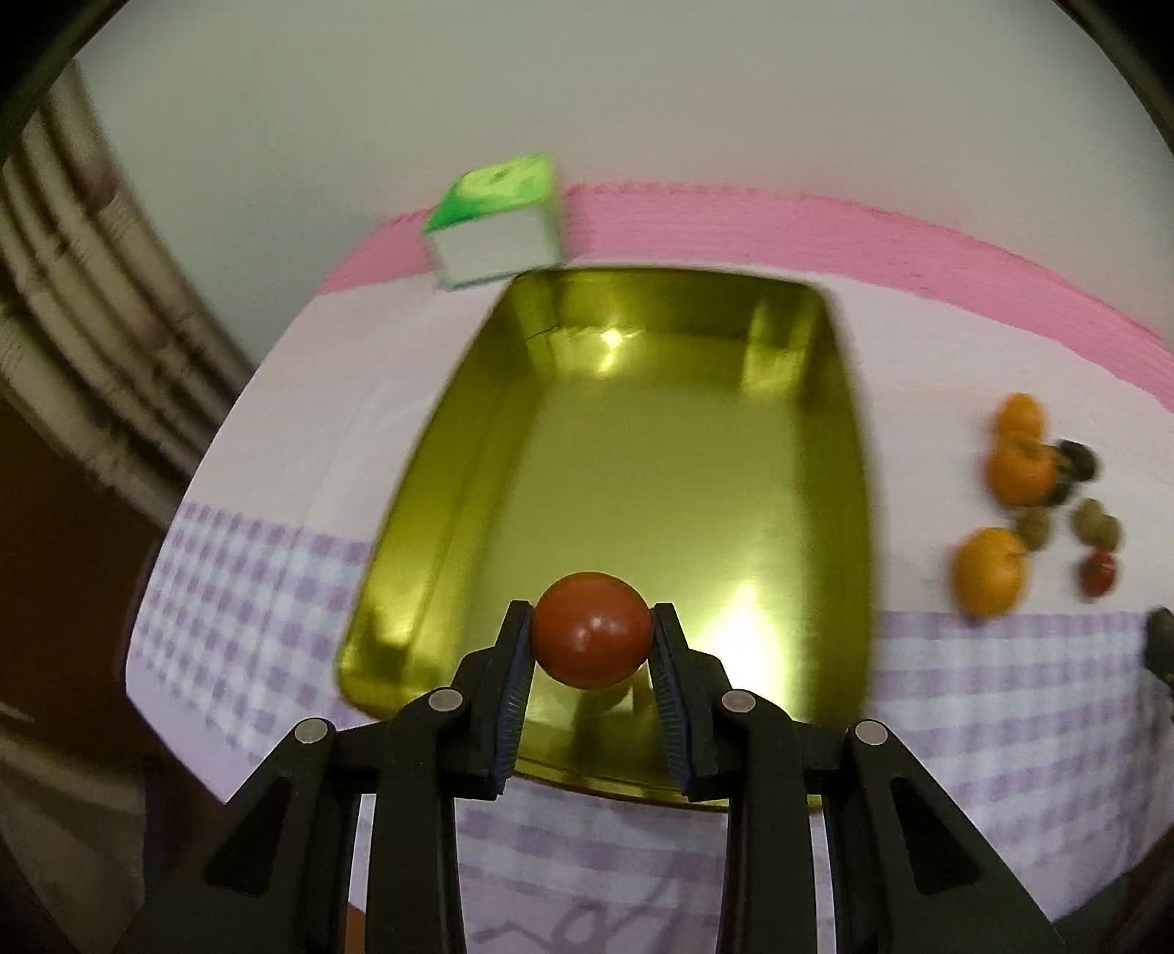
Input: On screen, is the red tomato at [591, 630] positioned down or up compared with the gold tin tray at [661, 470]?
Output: Down
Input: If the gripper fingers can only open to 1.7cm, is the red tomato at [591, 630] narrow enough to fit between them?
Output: No
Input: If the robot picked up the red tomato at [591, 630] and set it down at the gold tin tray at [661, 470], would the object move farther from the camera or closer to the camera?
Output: Farther
